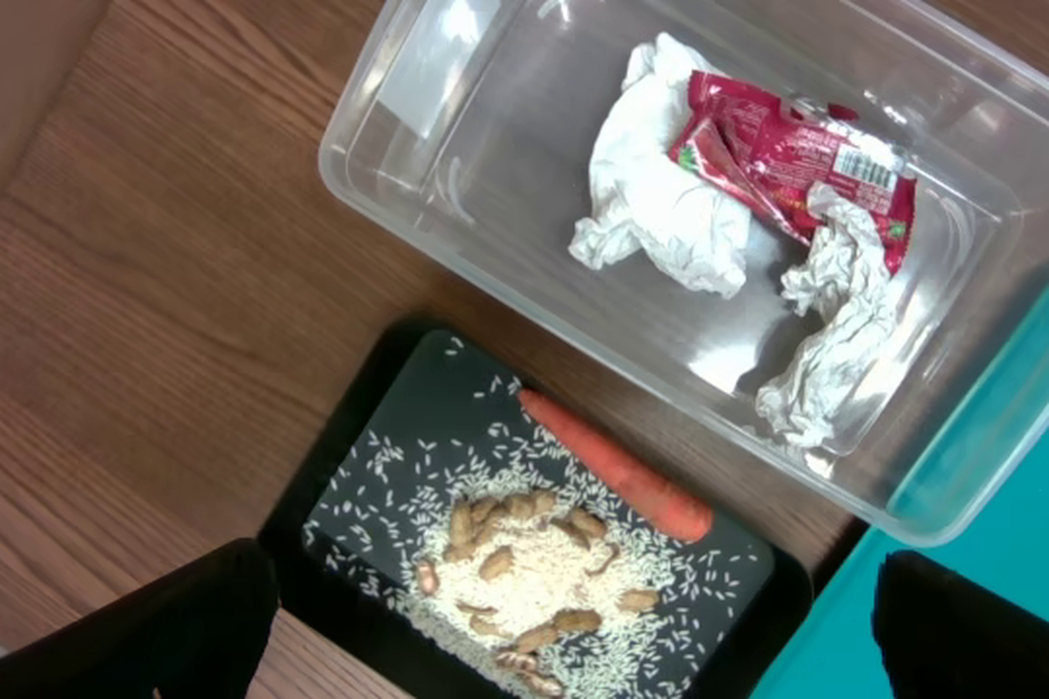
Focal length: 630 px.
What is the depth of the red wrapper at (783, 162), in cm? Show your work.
Real span ≈ 12.4 cm
Edge pixels: (684, 129), (914, 206)
Span in pixels = √((914 − 684)² + (206 − 129)²) = 243 px
Distance from the camera = focal length × real span / span in pixels = 630 × 12.4 / 243 = 32.1 cm
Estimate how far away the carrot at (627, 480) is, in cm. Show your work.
Real span ≈ 11.9 cm
Edge pixels: (526, 412), (705, 533)
Span in pixels = √((705 − 526)² + (533 − 412)²) = 216 px
Distance from the camera = focal length × real span / span in pixels = 630 × 11.9 / 216 = 34.7 cm
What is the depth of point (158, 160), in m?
0.378
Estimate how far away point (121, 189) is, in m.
0.380
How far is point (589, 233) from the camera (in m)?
0.317
